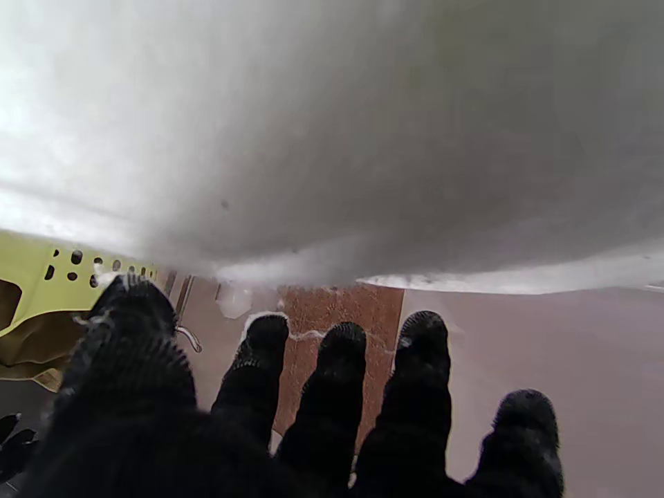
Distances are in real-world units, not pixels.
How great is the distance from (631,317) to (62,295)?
0.54 m

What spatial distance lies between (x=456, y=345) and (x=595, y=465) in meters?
0.16

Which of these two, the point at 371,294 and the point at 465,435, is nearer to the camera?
the point at 465,435

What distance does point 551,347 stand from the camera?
0.40 metres

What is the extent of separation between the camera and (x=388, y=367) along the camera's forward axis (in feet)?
1.42

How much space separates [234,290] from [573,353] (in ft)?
1.32

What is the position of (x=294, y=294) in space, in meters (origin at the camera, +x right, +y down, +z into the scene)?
(-0.049, 0.060, 0.490)

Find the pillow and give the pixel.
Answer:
(351, 124)

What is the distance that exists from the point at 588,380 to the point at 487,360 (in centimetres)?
9.1

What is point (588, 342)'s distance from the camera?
0.39 m

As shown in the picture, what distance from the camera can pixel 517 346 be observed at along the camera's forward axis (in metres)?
0.41

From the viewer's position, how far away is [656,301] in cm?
38.9

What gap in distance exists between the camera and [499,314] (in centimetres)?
41.9

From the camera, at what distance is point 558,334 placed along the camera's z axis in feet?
1.32

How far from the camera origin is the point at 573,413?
37.9 centimetres

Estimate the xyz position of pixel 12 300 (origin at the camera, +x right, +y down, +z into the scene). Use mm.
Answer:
(-291, 47, 318)
